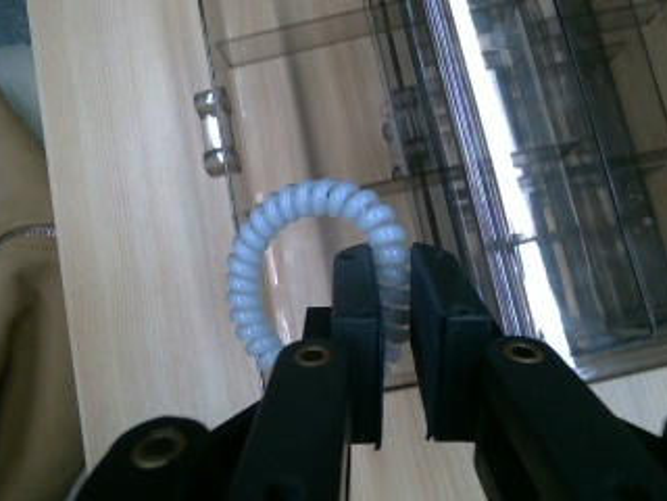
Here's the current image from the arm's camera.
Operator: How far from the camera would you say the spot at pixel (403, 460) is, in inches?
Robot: 9.3 in.
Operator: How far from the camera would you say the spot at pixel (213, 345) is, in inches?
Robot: 9.9 in.
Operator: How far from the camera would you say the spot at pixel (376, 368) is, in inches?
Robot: 3.0 in.
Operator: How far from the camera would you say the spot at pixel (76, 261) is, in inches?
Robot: 10.3 in.
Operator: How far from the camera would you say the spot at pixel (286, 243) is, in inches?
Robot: 10.1 in.
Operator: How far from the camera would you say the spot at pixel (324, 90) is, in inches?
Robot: 10.6 in.
